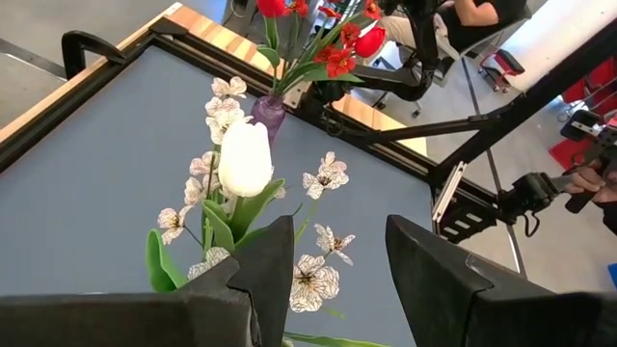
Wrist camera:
The z-distance from the camera to the white tulip at pixel column 245, row 165 is 19 centimeters.
To line the gripper up with the white tulip at pixel column 245, row 165, it needs to move 5 centimeters left.
